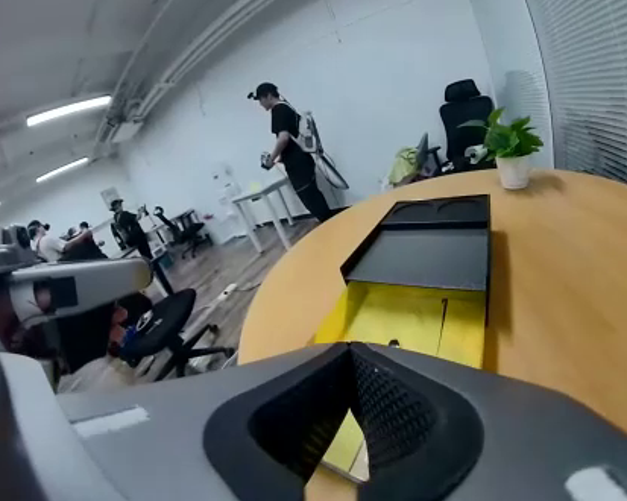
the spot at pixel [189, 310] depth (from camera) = 130.9 centimeters
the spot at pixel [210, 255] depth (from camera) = 362.9 centimeters
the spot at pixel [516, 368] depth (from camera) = 17.5 centimeters
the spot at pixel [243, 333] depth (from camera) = 42.2 centimeters
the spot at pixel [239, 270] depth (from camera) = 261.9 centimeters
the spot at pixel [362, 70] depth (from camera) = 193.4 centimeters
